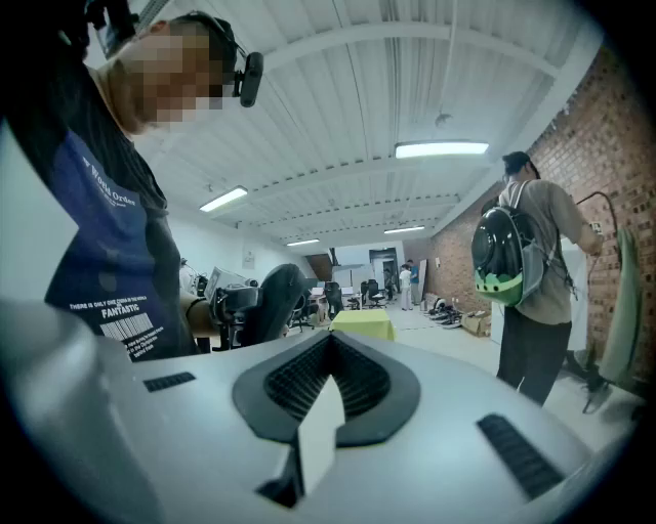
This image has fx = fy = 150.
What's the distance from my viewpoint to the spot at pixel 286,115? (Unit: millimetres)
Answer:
1320
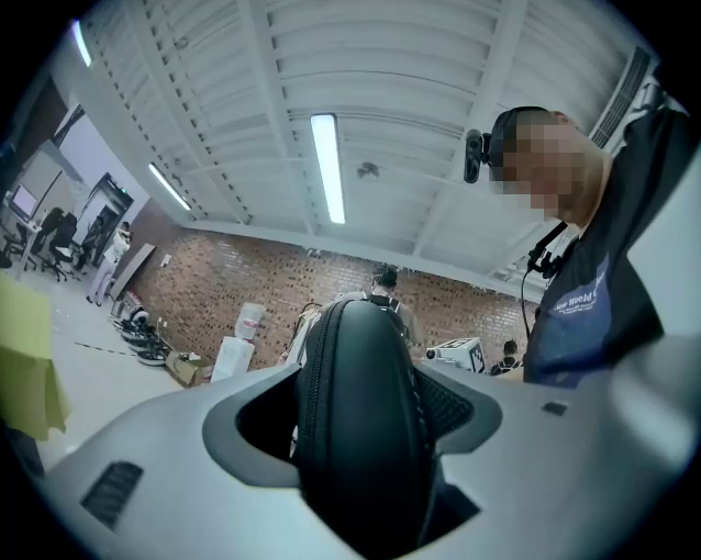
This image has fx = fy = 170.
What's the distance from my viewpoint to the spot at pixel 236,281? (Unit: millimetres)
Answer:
2383
